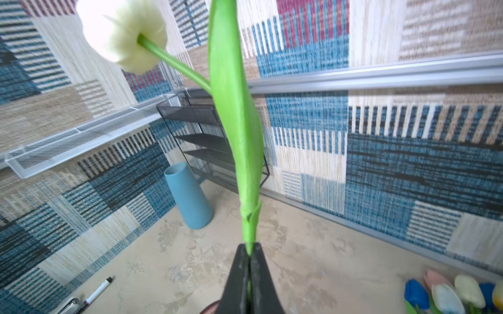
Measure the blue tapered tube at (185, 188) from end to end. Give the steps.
Real size ≈ 22.3 cm
Endpoints: (173, 164), (204, 226)
Size in pixels = sqrt((204 - 173)^2 + (226 - 164)^2) = 69 px
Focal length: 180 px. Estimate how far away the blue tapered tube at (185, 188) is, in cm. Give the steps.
Distance from the camera = focal length * real size / size in pixels = 180 * 22.3 / 69 = 58.2 cm
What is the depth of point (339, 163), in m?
0.467
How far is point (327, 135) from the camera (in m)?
0.449
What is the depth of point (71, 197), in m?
0.560
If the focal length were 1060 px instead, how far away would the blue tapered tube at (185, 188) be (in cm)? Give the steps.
Distance from the camera = focal length * real size / size in pixels = 1060 * 22.3 / 69 = 342.6 cm
